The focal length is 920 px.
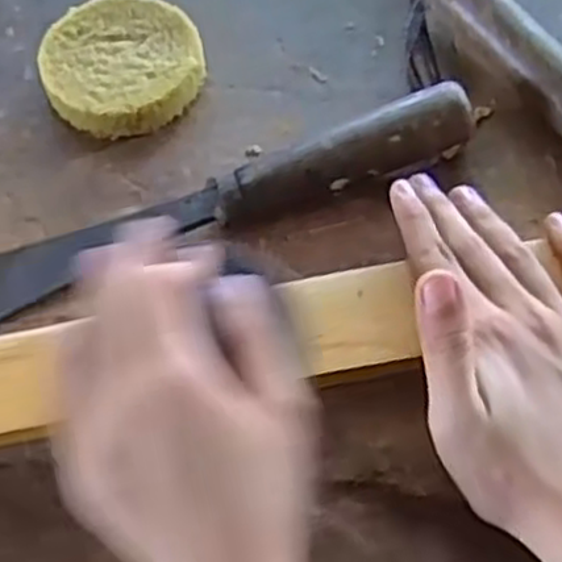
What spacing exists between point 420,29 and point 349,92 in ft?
0.17

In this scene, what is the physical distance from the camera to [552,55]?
0.42 metres

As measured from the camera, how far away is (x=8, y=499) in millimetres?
394

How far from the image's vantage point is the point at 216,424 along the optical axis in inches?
13.10

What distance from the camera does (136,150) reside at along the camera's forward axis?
1.465 feet

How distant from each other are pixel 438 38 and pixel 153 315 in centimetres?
22.0

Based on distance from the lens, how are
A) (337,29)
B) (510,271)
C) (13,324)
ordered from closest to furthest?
(510,271) < (13,324) < (337,29)

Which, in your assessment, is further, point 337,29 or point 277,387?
point 337,29

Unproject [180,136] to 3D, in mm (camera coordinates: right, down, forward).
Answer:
(-49, -71, 449)

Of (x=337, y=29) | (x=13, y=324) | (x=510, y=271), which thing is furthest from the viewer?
(x=337, y=29)

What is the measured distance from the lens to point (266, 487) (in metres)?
0.33

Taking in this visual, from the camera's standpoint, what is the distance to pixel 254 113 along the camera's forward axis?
453 mm

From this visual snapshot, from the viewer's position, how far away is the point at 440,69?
453mm

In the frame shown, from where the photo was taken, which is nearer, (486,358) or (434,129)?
(486,358)

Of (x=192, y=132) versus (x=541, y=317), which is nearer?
(x=541, y=317)

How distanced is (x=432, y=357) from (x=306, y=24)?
214 mm

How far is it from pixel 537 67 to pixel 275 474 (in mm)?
223

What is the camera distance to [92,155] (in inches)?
17.54

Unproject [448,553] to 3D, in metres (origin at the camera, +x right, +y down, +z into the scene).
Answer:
(0.070, 0.114, 0.393)

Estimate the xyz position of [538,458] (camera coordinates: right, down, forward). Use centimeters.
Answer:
(9.2, 6.3, 33.3)

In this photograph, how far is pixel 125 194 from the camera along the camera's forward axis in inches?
17.18

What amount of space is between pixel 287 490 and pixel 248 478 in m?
0.01

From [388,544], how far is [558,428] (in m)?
0.10
